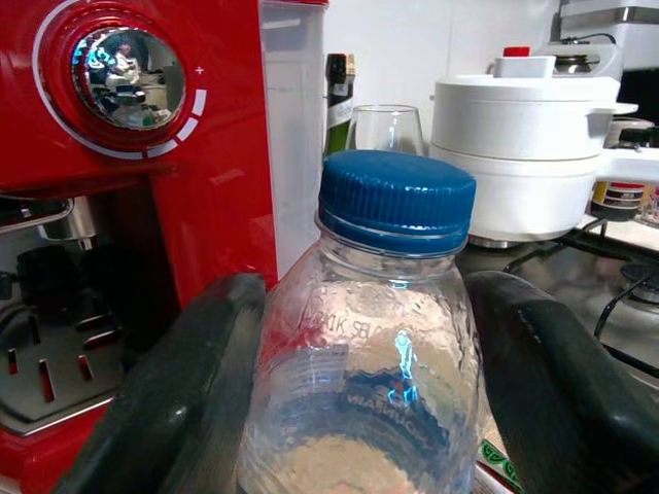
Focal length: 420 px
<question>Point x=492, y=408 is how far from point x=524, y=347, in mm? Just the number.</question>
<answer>25</answer>
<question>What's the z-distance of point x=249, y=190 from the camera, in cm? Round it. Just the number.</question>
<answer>23</answer>
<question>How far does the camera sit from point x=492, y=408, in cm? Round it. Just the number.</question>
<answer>9</answer>
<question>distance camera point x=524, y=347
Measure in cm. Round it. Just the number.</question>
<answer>7</answer>
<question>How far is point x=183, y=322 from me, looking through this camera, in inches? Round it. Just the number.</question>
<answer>3</answer>
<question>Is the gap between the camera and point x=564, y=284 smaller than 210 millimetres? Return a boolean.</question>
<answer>False</answer>
